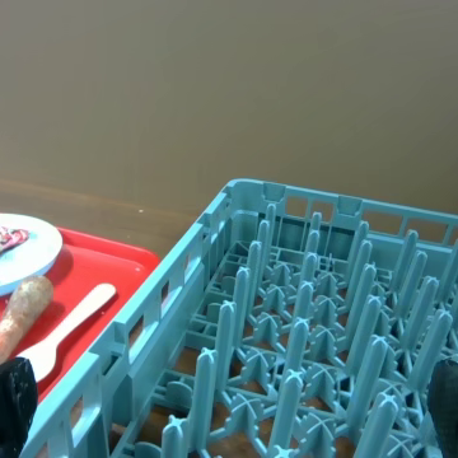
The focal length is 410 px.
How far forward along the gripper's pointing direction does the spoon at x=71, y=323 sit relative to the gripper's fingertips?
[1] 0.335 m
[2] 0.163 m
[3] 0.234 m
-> [3]
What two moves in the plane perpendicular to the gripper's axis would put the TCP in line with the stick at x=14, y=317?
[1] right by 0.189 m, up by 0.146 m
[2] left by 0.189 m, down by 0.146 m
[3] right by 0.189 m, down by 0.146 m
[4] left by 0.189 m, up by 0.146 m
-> [2]
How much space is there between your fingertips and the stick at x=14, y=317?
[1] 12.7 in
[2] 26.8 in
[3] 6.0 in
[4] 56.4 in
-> [1]
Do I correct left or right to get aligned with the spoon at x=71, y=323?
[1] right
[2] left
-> [2]
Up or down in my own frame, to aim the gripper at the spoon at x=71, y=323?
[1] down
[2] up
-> [1]
